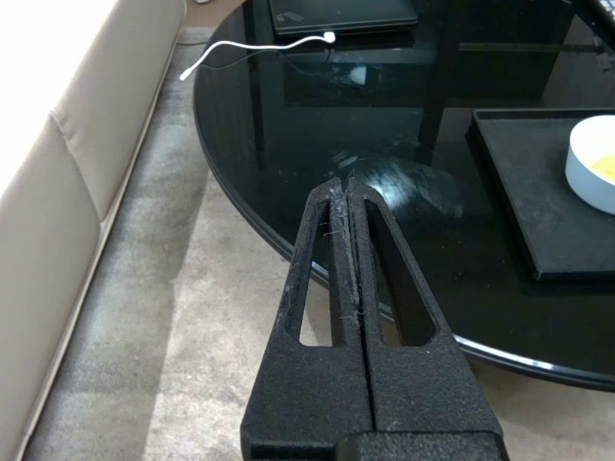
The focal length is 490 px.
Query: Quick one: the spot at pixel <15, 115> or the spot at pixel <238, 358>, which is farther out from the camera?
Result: That would be the spot at pixel <238, 358>.
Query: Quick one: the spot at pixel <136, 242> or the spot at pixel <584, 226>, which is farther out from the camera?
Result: That would be the spot at pixel <136, 242>.
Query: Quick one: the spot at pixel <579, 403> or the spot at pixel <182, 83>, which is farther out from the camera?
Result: That would be the spot at pixel <182, 83>.
